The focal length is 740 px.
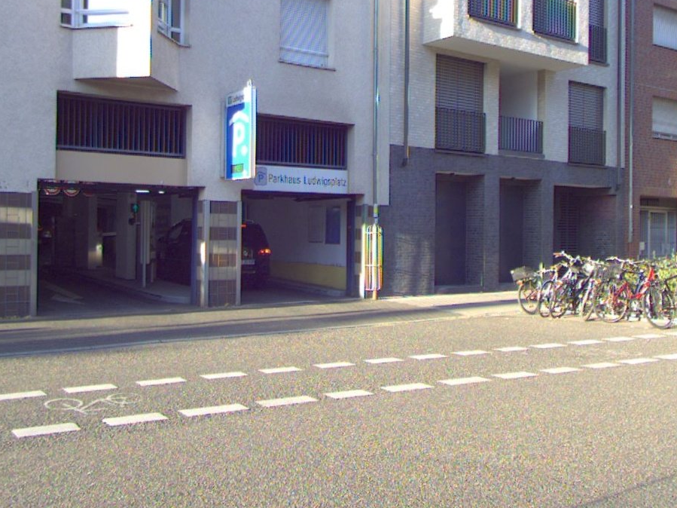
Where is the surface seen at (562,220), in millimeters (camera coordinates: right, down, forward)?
(6825, -1001, 23203)

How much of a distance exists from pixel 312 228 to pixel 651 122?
12.1m

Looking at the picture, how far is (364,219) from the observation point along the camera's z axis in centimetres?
1669

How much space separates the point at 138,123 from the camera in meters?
14.9

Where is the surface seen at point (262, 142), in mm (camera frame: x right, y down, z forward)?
(-1728, -2416, 16628)

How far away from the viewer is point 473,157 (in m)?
18.8

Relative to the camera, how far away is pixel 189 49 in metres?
13.9

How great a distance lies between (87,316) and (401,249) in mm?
7804

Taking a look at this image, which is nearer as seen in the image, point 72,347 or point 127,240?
point 72,347

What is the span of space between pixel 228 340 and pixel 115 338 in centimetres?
163

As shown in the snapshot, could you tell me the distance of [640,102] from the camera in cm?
2321

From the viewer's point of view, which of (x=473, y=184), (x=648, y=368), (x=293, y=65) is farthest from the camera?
(x=473, y=184)

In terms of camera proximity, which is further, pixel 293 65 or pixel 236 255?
pixel 236 255

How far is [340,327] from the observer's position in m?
11.9

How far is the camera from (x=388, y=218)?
17104 millimetres

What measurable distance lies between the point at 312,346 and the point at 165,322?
3061 mm

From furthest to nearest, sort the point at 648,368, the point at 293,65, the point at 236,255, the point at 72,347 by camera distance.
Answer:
1. the point at 236,255
2. the point at 293,65
3. the point at 72,347
4. the point at 648,368

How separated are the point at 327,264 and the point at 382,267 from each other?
1.58m

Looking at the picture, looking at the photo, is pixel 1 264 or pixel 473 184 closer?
pixel 1 264

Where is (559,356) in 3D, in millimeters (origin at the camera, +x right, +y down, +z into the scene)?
(2693, 1191, 9337)

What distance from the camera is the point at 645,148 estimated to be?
2339 cm

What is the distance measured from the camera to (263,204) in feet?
66.7

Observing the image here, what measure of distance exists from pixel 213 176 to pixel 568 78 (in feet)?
38.9
